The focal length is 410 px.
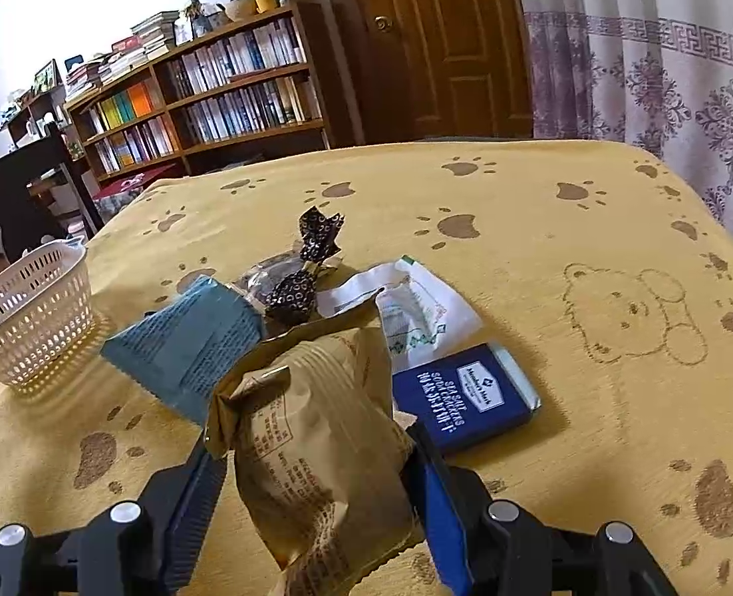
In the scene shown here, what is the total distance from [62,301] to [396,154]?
434mm

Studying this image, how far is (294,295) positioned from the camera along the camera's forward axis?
0.902ft

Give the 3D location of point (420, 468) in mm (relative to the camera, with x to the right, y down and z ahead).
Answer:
(14, 42, 97)

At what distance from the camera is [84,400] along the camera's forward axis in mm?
257

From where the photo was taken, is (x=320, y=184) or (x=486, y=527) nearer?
(x=486, y=527)

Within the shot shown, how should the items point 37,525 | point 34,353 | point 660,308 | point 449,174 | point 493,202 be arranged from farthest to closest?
point 449,174
point 493,202
point 34,353
point 660,308
point 37,525

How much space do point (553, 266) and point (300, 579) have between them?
27.7 centimetres

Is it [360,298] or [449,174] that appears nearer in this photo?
[360,298]

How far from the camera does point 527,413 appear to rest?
180 millimetres

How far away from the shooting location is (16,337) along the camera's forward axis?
0.787 feet

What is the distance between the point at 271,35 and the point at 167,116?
69.1 centimetres

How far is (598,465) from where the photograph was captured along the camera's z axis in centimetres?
16.3

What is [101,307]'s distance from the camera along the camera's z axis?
35.4cm

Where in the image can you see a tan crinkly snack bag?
[318, 461]

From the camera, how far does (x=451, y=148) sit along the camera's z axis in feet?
1.690

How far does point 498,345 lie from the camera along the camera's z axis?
0.217 m

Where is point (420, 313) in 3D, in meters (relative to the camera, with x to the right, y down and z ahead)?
(0.030, 0.009, 0.229)
